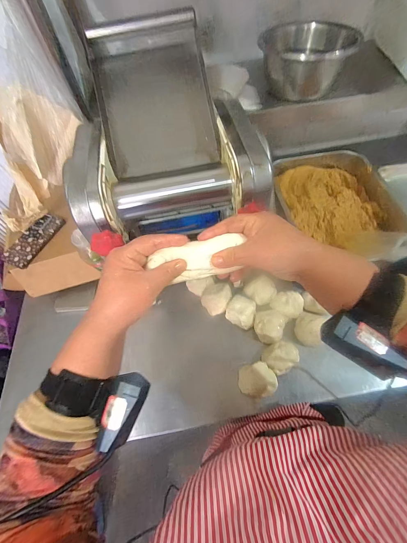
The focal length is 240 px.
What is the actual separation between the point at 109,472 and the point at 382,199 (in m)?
1.356

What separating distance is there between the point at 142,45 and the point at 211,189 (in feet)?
0.928

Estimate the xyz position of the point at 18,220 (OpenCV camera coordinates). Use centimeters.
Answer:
(-47.2, -13.0, 62.4)

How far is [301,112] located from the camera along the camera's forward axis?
33.77 inches

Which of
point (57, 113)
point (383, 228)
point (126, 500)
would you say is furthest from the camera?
point (126, 500)

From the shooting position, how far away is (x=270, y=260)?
26.3cm

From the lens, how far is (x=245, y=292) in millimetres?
615

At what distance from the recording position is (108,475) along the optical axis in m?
1.001

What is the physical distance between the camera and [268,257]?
0.864 feet

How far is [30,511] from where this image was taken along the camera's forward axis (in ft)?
0.689

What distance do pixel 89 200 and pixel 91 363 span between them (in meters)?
0.210

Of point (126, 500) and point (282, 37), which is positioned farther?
point (126, 500)

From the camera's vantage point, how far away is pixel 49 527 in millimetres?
207

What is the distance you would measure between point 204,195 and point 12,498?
420mm

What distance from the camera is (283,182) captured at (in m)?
0.659

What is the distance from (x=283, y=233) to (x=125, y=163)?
12.29 inches

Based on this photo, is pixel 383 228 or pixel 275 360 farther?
pixel 383 228

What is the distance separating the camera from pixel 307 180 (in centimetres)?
65.2

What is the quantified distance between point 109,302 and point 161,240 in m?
0.085

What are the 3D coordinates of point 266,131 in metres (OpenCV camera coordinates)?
(0.240, -0.534, 0.934)

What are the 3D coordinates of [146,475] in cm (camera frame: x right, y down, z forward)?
(-24.3, 86.7, 104.1)

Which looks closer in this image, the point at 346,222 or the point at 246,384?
the point at 246,384

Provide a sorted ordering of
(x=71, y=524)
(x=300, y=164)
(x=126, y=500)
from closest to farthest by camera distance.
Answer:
(x=71, y=524) < (x=300, y=164) < (x=126, y=500)
